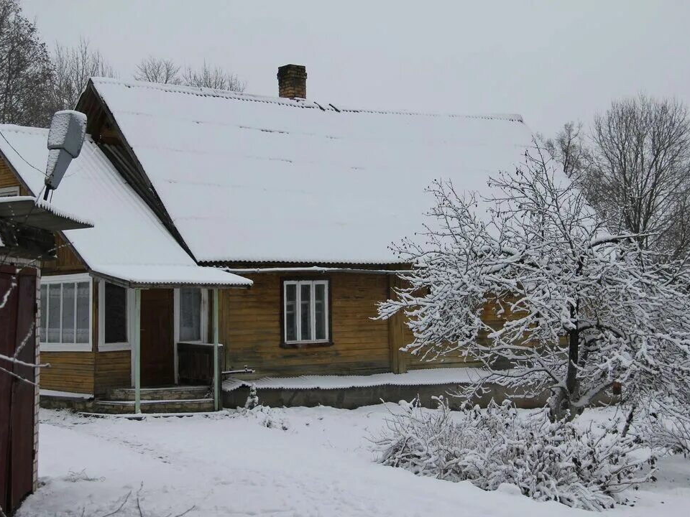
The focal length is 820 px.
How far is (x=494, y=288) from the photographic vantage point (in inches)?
457

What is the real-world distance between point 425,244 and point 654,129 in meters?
22.3

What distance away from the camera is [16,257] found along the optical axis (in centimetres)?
759

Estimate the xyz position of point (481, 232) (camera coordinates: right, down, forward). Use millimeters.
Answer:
(2005, -384, 12024)

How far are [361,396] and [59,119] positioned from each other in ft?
32.2

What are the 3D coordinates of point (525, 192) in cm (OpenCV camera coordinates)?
(265, -97, 1204)

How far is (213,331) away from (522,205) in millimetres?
6803

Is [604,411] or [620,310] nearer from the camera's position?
[620,310]

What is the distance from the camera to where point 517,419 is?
10314 mm

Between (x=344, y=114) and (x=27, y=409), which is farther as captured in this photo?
(x=344, y=114)

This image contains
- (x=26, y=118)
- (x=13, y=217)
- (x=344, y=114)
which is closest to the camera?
(x=13, y=217)

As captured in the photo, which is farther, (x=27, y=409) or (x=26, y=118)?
(x=26, y=118)

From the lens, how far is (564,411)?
11.6m

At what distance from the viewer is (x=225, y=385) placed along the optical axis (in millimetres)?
15678

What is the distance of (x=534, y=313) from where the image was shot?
36.2ft

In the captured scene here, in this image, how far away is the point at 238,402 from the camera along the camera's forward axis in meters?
15.5

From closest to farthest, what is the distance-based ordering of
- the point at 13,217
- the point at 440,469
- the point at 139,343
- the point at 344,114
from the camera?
the point at 13,217 → the point at 440,469 → the point at 139,343 → the point at 344,114

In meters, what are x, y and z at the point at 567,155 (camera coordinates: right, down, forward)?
(10.95, -5.08, 40.43)

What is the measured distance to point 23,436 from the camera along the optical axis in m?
7.97

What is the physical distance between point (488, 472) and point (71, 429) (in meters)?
7.14

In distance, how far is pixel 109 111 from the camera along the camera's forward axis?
18349 millimetres

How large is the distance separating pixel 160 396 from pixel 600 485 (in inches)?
333

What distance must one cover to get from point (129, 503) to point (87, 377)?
7719mm
